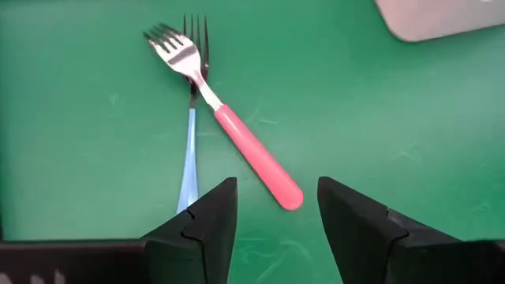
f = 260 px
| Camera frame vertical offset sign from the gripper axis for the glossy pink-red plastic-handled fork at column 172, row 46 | Up. |
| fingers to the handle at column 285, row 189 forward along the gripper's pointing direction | 7 centimeters. |
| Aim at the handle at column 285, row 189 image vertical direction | Down. |
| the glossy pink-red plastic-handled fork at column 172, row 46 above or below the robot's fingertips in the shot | Above. |
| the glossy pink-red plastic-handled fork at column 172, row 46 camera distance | 20 centimeters. |
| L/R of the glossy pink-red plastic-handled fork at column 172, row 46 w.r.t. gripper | Left. |
